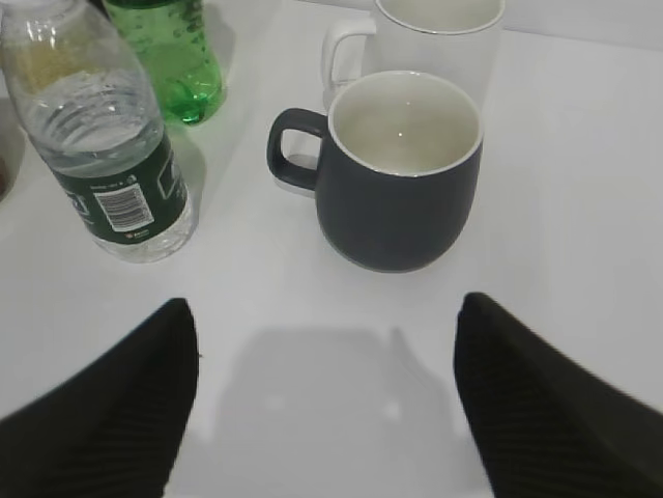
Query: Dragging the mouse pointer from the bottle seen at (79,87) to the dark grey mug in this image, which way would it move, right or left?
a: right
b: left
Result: a
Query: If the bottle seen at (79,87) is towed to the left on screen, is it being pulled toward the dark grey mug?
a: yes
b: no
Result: b
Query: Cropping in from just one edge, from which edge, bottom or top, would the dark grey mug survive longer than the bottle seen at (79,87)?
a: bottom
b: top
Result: b
